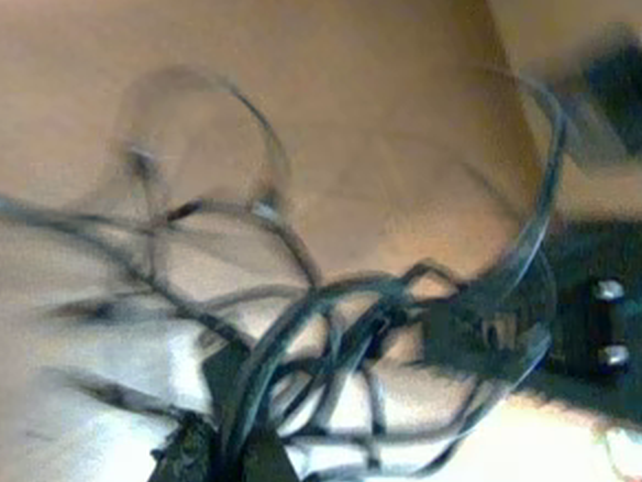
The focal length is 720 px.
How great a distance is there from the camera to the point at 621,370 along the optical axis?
253mm

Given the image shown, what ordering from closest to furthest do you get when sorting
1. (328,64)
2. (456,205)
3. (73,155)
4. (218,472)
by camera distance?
(218,472)
(73,155)
(328,64)
(456,205)

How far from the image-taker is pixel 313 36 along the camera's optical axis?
2.157ft

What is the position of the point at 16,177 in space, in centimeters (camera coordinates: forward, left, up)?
(41.9, 18.7, 3.9)

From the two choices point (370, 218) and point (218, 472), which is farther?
point (370, 218)

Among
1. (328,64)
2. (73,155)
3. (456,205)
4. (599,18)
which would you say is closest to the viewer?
(73,155)

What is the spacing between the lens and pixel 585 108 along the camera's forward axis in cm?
27.6

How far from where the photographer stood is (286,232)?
0.59 meters

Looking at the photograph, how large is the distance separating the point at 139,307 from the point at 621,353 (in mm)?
313

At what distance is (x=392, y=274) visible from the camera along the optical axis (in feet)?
2.28

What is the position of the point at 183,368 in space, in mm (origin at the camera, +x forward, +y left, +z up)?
(497, 97, -89)

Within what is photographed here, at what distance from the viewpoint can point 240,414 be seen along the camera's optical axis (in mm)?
91

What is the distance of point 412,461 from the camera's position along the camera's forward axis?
676mm

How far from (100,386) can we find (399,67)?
470 mm

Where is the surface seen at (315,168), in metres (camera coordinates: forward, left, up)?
(0.631, 0.006, 0.064)

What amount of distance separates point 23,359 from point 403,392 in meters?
0.38

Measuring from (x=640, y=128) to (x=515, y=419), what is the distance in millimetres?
618

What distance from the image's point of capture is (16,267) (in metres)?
0.41

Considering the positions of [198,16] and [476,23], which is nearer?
[198,16]

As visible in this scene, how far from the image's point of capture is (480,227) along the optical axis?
2.723 feet

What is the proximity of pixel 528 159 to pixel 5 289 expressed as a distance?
28.27 inches

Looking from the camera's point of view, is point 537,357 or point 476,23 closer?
point 537,357

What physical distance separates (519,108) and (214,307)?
587mm
